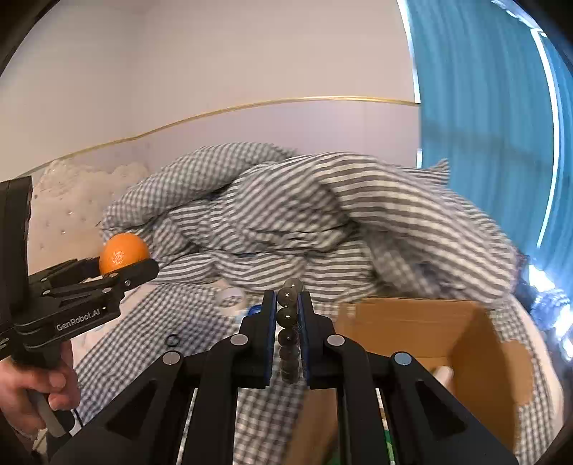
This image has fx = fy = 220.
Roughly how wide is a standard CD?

A standard CD is about 12 centimetres across.

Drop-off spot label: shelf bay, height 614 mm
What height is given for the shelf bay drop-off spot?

The shelf bay height is given as 614 mm.

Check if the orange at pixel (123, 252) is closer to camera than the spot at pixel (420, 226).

Yes.

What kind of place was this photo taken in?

It looks like a bedroom, with the things resting on a bed.

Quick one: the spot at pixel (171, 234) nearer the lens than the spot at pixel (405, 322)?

No.

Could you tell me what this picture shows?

A hand-held black gripper reaches over a bed with rumpled checked bedding, where an open cardboard box and a few small items sit, with blue curtains behind.

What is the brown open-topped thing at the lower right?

It is an open cardboard box.

